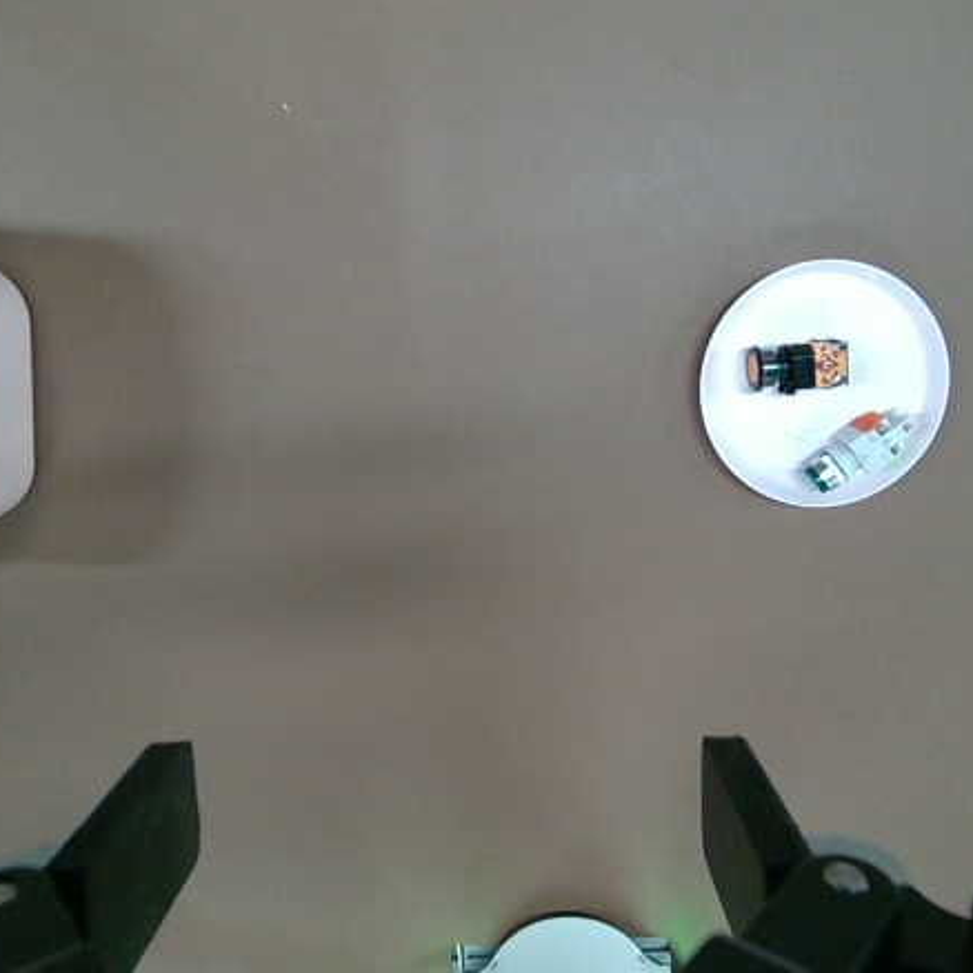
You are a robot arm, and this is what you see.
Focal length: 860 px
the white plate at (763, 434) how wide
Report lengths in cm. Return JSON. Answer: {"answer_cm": 18.6}
